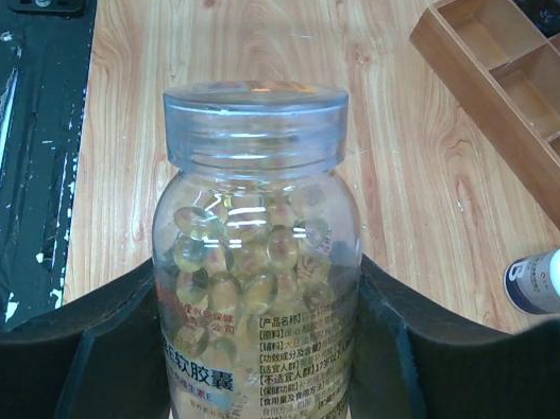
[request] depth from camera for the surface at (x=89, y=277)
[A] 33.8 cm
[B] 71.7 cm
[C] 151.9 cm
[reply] A
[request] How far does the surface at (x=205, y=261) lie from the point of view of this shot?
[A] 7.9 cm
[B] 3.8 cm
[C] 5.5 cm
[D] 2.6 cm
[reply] A
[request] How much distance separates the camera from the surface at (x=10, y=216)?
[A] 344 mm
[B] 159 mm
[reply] A
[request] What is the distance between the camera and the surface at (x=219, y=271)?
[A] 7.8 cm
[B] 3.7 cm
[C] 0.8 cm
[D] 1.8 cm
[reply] A
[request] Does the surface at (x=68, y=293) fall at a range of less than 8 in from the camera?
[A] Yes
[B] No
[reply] B
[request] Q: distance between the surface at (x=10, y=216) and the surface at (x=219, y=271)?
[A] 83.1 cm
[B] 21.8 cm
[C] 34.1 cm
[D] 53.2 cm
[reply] C
